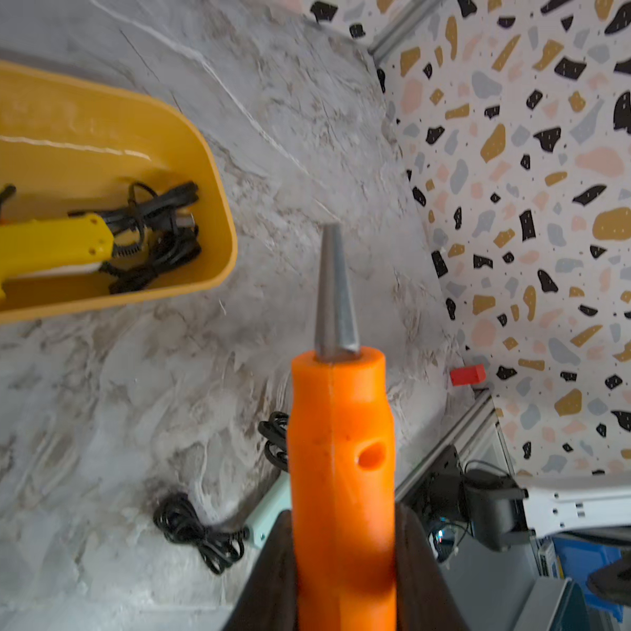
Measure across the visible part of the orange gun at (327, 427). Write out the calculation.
Physical size ≈ 2.0 cm
Edge pixels: (288, 428), (393, 427)
Apparent size = sqrt((393 - 288)^2 + (428 - 427)^2) = 105 px
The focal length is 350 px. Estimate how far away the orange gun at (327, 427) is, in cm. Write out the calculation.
Depth = focal length * physical size / apparent size = 350 * 2.0 / 105 = 6.7 cm
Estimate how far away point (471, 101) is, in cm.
68.6
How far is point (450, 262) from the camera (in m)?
0.792
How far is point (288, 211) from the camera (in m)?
0.483
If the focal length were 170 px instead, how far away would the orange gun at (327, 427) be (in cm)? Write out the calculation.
Depth = focal length * physical size / apparent size = 170 * 2.0 / 105 = 3.2 cm
